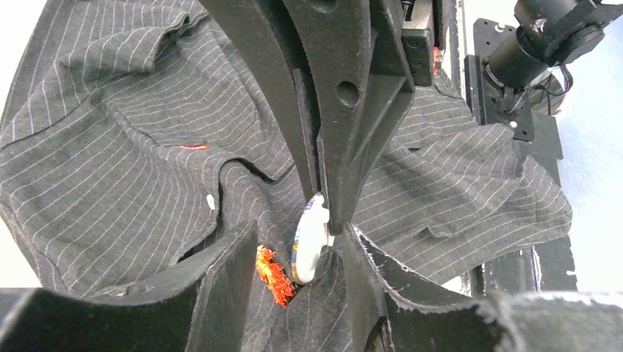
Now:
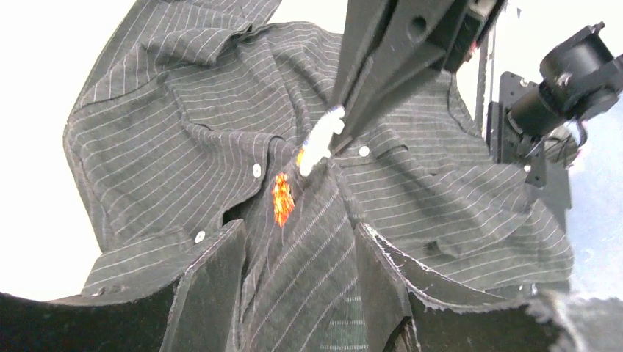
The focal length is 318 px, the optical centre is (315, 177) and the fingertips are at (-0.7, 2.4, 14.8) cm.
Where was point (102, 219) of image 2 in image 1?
[52, 274]
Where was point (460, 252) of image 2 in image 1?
[454, 231]
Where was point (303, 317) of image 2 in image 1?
out of view
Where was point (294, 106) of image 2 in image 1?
[253, 99]
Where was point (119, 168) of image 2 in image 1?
[60, 213]
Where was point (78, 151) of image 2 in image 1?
[7, 202]
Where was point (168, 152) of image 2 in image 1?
[117, 181]
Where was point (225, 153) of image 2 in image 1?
[176, 176]
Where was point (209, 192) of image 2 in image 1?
[167, 222]
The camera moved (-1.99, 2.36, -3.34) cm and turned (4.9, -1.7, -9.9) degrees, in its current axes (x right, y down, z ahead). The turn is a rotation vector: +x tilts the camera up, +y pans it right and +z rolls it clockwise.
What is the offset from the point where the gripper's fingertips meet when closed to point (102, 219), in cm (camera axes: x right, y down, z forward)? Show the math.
In image 1: (52, 274)
Lens distortion: small
Without the rotation = (52, 274) rotated by (-4.9, 1.7, 9.9) degrees = (47, 255)
Parallax in x = 47 - 102 = -55 px
Pixels from centre = 47 - 315 = -268 px
Depth = (focal length * move right - pixels from centre * move ahead) / parallax = (318 * (-1.99) - (-268) * (-3.34)) / (-55) = (-632.82 - 895.12) / (-55) = -1527.94 / (-55) = 27.8 cm
Right of the camera ≈ -18.9 cm
Down from the camera ≈ 3.8 cm
Offset = (right, down, depth) - fingertips = (-18.9, 3.8, 27.8) - (-0.7, 2.4, 14.8) = (-18.2, 1.4, 13.0) cm
Would closing now pinch that exact spot? no
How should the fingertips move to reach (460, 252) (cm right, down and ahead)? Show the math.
In image 1: (454, 231)
Lens distortion: small
Without the rotation = (454, 231) rotated by (-4.9, 1.7, 9.9) degrees = (454, 285)
Parallax in y = 285 - 252 = 33 px
Pixels from centre = 285 - 177 = 108 px
Depth = (focal length * move down - pixels from centre * move ahead) / parallax = (318 * 2.36 - 108 * (-3.34)) / 33 = (750.48 - (-360.72)) / 33 = 1111.2 / 33 = 33.7 cm
Right of the camera = (x - centre x) * depth / focal length = (460 - 315) * 33.7 / 318 = 15.4 cm
Down from the camera = (y - centre y) * depth / focal length = (252 - 177) * 33.7 / 318 = 7.9 cm
Offset = (right, down, depth) - fingertips = (15.4, 7.9, 33.7) - (-0.7, 2.4, 14.8) = (16.1, 5.5, 18.9) cm
Would closing now pinch that exact spot? no
